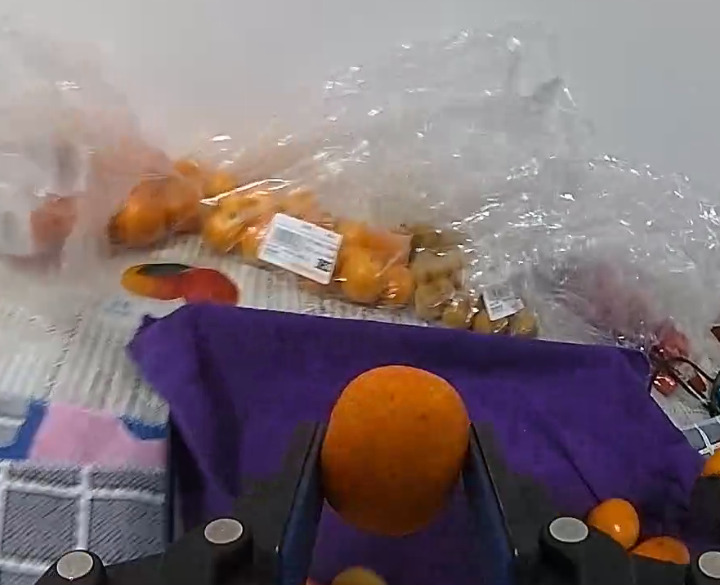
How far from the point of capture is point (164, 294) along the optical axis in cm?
31.2

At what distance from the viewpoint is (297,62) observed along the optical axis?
1.220 ft

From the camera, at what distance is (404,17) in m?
0.362

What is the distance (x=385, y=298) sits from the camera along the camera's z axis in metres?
0.372

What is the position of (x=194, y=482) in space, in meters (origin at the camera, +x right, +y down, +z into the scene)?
(-0.075, 0.083, 0.203)

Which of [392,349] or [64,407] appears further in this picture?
[392,349]

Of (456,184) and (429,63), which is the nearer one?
(429,63)

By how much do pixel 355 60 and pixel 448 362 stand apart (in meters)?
0.249

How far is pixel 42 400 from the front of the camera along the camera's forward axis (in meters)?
0.219

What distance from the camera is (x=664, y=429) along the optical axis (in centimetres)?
30.6

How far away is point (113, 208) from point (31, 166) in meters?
0.074

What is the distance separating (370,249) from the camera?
1.209ft

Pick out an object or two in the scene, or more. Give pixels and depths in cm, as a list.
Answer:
- purple towel-lined tray (566, 403): 33.9 cm

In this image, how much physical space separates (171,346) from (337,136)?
0.199 m

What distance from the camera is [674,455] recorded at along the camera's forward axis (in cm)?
28.8

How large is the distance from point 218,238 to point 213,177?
50 mm

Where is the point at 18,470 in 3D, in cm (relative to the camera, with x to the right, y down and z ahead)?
(-16.1, 8.0, 18.4)

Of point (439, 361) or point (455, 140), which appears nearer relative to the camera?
point (439, 361)
